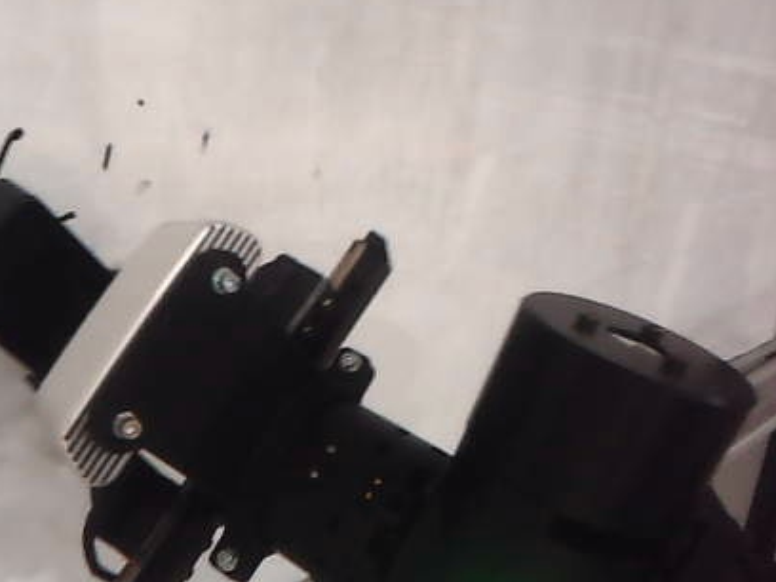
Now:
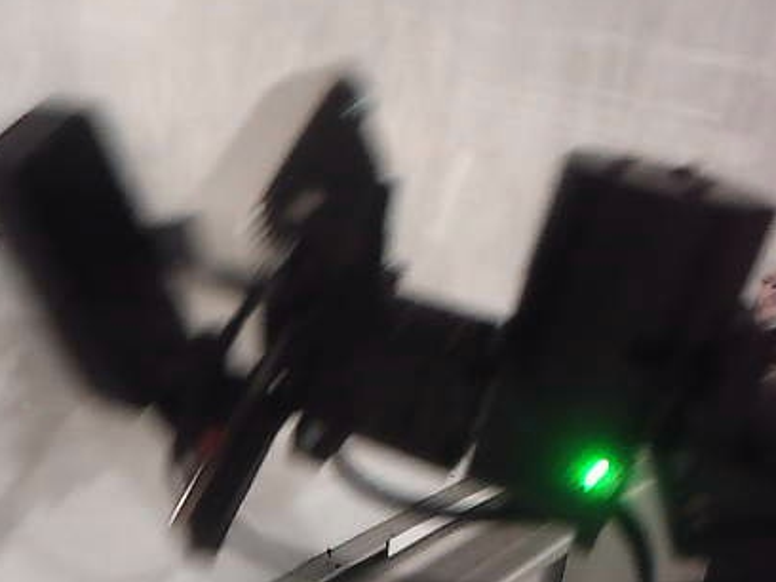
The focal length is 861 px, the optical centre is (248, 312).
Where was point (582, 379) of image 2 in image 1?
moved
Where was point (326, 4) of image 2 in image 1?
[351, 6]
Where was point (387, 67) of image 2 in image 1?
[411, 69]
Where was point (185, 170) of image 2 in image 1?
[209, 171]
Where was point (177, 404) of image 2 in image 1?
moved
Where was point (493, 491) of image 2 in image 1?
moved
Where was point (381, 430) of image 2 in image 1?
moved
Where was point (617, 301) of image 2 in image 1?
moved
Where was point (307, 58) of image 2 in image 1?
[331, 60]
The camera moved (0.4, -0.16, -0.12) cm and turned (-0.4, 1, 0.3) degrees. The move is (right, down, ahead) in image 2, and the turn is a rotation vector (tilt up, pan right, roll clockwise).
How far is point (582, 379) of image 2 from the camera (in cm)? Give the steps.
Match in image 1: it moved, so can't triangulate
Depth: about 26.4 cm
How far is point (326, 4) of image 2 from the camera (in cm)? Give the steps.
Match in image 1: (351, 6)
Lens distortion: small
With the camera's turn undone = (351, 6) rotated by (0.4, -1, -0.3) degrees = (334, -1)
Parallax in x = 334 - 326 = 8 px, too small to triangulate
Depth: about 40.1 cm
